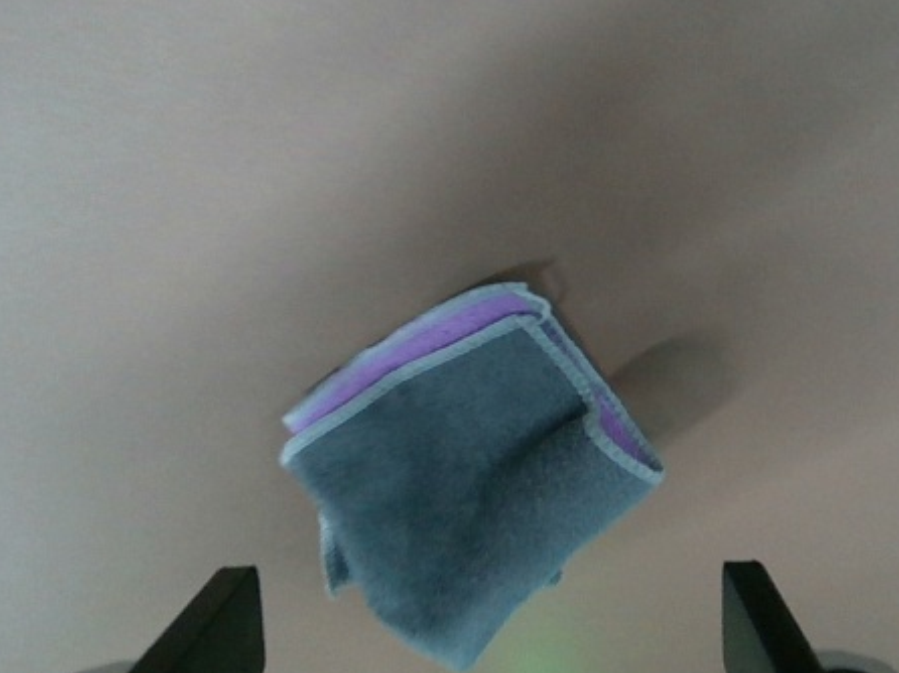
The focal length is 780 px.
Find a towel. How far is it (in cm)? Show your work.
Position in the image: (468, 454)
Edges: (368, 350), (541, 586)
Size in pixels = sqrt((541 - 368)^2 + (586 - 350)^2) = 293 px
Actual size ≈ 11.2 cm
Distance = focal length * actual size / size in pixels = 780 * 11.2 / 293 = 29.8 cm
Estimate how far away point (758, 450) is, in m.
0.330
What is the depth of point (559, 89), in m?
0.247
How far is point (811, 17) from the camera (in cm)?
23.3
